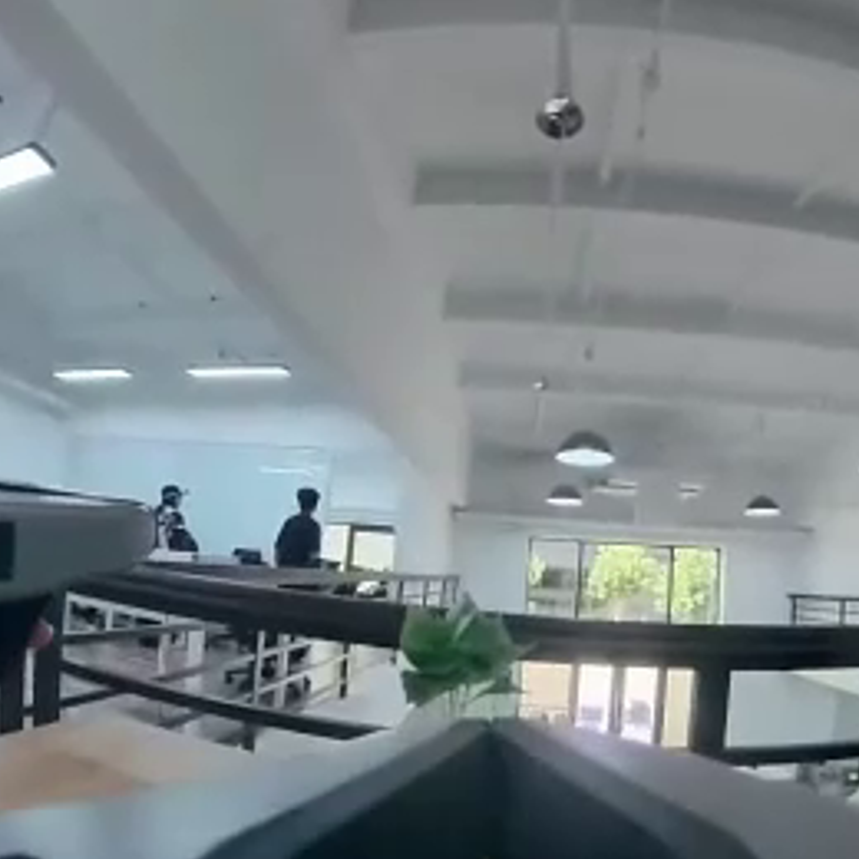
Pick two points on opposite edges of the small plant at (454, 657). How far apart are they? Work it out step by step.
True size ≈ 12.7 cm
Edge pixels: (403, 668), (513, 646)
Apparent size = √((513 - 403)² + (668 - 646)²) = 112 px
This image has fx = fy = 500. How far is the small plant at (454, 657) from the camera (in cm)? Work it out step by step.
Depth = focal length · true size / apparent size = 500 · 12.7 / 112 = 56.7 cm
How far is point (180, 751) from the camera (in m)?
0.693
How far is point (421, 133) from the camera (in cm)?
284.2
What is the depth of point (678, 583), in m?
6.337
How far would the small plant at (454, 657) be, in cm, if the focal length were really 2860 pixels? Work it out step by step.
Depth = focal length · true size / apparent size = 2860 · 12.7 / 112 = 324.3 cm
